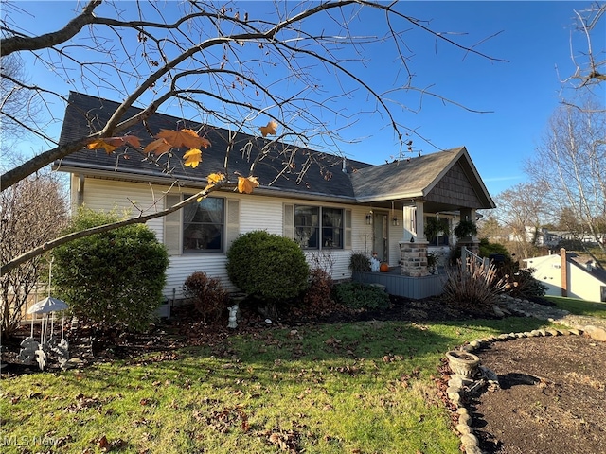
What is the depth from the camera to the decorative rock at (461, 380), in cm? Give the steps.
Opposite edges: (449, 376), (472, 381)
True size across the view ≈ 29.8 cm
Apparent size = sqrt((472 - 449)^2 + (381 - 376)^2) = 24 px
Focal length ≈ 310 px
Distance = focal length * true size / apparent size = 310 * 29.8 / 24 = 384.9 cm
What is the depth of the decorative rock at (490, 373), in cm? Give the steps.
Opposite edges: (479, 367), (498, 381)
True size across the view ≈ 32.7 cm
Apparent size = sqrt((498 - 479)^2 + (381 - 367)^2) = 24 px
Distance = focal length * true size / apparent size = 310 * 32.7 / 24 = 422.4 cm
